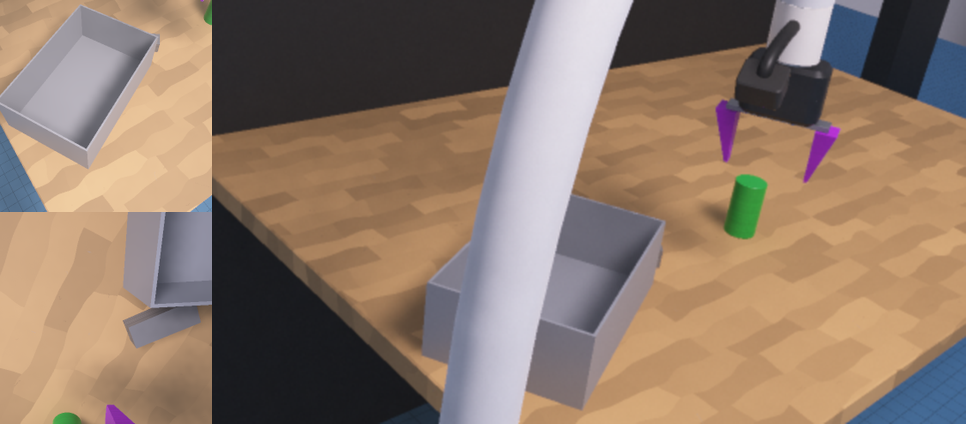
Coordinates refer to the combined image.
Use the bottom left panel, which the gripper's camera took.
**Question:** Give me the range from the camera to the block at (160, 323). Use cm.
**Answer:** 27.0

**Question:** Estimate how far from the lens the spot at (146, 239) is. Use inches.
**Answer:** 8.1

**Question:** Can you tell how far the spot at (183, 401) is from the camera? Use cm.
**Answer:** 34.1

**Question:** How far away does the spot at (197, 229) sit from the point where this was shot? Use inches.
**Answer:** 10.6

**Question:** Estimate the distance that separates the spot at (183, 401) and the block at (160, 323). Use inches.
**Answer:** 5.3

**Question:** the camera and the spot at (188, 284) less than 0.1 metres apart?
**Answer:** no

